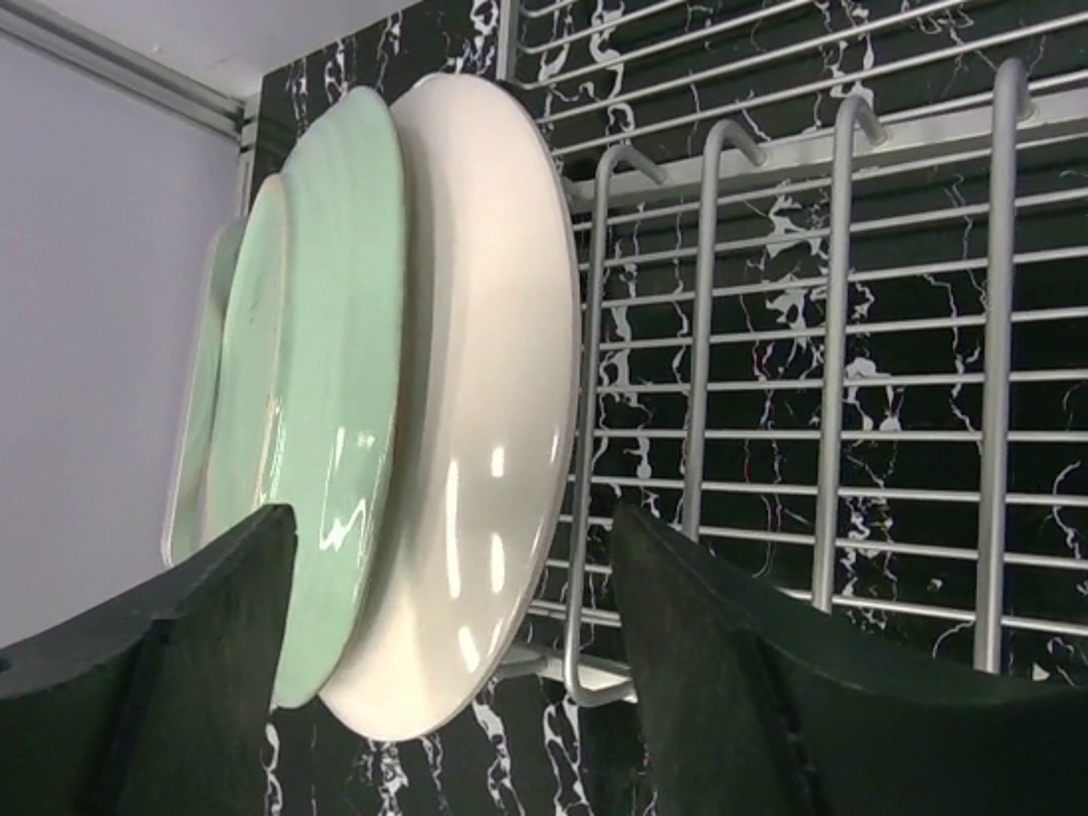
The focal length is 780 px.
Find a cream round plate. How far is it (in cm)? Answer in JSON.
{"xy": [495, 294], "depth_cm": 17.1}
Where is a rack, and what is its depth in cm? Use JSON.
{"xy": [600, 106], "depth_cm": 49.0}
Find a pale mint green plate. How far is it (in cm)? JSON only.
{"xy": [308, 370], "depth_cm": 18.7}
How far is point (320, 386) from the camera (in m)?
0.184
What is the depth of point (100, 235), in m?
0.705
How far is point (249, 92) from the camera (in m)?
0.769
